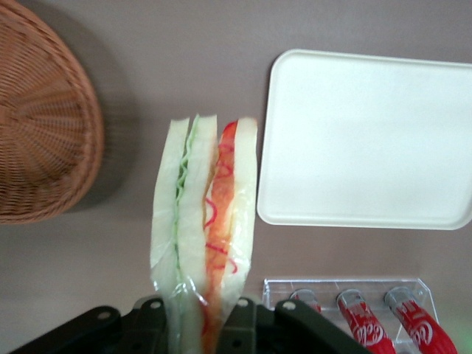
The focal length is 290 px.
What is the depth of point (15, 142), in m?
0.398
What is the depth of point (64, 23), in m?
0.360
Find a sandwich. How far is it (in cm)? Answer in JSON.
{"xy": [202, 213], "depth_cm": 12.3}
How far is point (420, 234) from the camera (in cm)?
50.6
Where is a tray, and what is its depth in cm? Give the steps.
Position in the image: (369, 140)
Edges: (364, 227), (369, 56)
Size in pixels = sqrt((369 - 364)^2 + (227 - 56)^2) = 171 px
Real size ≈ 27.3 cm
Distance from the camera = focal length * real size / size in pixels = 290 * 27.3 / 171 = 46.3 cm
